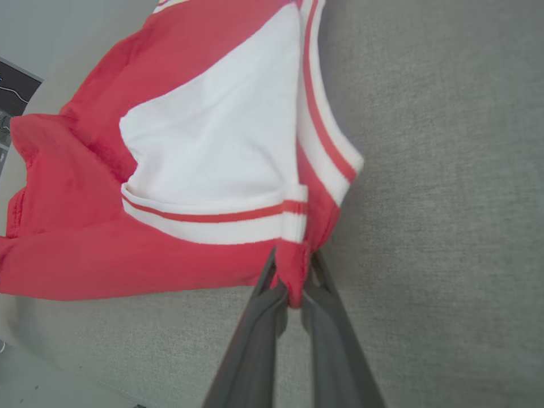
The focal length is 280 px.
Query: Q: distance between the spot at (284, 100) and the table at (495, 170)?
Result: It's about 0.095 m.
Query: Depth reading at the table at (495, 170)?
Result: It's 0.094 m away.
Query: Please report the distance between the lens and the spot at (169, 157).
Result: Looks like 0.179 m.
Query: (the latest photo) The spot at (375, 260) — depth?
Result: The camera is 0.111 m from the spot at (375, 260).
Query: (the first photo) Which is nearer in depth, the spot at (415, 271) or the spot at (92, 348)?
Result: The spot at (415, 271) is closest.
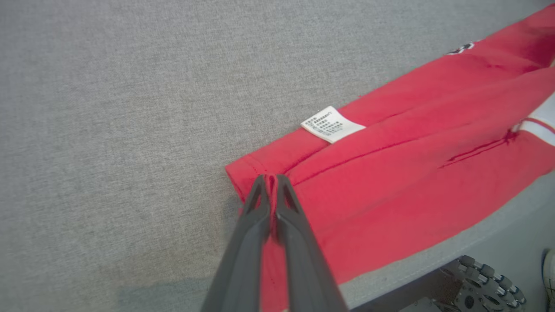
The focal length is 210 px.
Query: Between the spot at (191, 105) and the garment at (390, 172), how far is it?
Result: Close to 0.141 m.
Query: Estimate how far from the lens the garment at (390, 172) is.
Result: It's about 0.141 m away.
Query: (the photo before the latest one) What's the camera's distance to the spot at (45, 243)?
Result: 0.248 m.
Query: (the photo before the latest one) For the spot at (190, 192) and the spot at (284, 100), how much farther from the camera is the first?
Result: Approximately 0.023 m.
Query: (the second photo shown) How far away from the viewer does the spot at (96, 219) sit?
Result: Around 0.124 m.
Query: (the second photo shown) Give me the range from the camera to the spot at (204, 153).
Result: The depth is 0.141 m.
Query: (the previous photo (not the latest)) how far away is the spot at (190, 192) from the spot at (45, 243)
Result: Roughly 0.177 m.
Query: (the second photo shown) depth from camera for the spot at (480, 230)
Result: Depth: 0.185 m.
